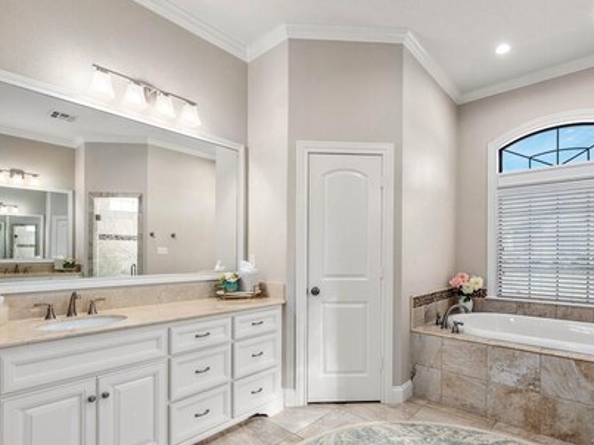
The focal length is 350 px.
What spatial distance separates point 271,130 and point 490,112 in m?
2.39

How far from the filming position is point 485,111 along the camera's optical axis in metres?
3.71

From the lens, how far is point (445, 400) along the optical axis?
8.55 ft

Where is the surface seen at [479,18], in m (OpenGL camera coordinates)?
(1.40, 1.52, -2.69)

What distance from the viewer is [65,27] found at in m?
2.26

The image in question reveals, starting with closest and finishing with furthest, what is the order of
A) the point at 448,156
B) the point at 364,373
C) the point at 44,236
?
the point at 44,236 < the point at 364,373 < the point at 448,156

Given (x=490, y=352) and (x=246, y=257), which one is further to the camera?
(x=246, y=257)

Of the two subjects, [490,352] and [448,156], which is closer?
[490,352]

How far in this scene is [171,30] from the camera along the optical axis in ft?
9.12

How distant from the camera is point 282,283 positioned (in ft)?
9.11

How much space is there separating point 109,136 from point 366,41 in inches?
81.3

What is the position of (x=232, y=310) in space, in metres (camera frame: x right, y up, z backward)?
(-0.42, -0.60, -2.30)

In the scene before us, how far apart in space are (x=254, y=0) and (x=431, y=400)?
3331 millimetres

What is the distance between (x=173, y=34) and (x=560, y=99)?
3456mm

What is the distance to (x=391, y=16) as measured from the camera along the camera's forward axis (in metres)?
2.73

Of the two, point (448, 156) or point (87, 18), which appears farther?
point (448, 156)

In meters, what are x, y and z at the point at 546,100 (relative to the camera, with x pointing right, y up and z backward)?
(2.43, 1.16, -3.34)

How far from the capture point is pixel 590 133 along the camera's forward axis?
10.3 feet

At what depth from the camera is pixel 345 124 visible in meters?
2.88

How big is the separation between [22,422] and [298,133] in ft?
7.82

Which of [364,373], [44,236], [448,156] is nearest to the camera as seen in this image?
[44,236]

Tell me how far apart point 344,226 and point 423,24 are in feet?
5.52

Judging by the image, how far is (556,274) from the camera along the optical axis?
318cm
